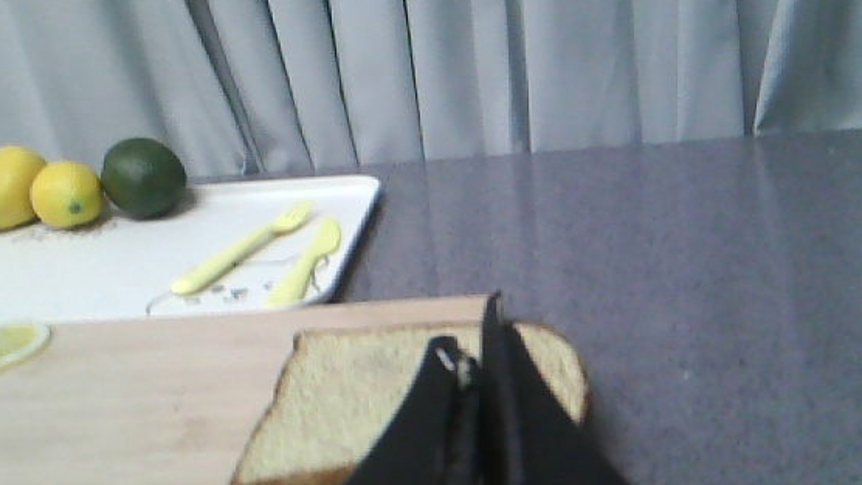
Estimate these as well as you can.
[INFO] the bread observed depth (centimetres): 35
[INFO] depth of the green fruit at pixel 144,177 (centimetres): 66
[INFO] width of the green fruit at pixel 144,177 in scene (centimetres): 7
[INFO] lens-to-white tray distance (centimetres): 59
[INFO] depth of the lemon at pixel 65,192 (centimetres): 66
